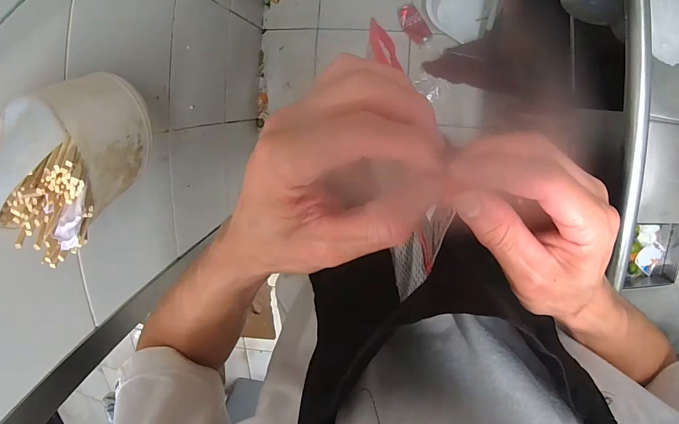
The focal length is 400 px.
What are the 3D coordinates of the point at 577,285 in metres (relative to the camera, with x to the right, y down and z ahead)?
(0.122, 0.041, 0.177)

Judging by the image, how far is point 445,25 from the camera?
1121 mm

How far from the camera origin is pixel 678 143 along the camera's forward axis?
0.604 m

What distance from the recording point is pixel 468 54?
1126 millimetres

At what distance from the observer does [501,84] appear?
1.058 metres

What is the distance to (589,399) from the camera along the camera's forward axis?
0.179 meters

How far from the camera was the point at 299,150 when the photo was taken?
16.7cm

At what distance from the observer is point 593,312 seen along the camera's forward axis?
0.207 meters

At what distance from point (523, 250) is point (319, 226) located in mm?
99

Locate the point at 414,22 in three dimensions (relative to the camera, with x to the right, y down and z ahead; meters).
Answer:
(0.222, -0.599, 1.136)

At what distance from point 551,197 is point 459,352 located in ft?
0.441

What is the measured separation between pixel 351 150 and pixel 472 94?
1.146 meters

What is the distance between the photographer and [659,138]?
2.030 feet

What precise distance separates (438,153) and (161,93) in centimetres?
66.3

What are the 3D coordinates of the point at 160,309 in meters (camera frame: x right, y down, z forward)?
(-0.150, 0.081, 0.297)

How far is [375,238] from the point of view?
0.568ft
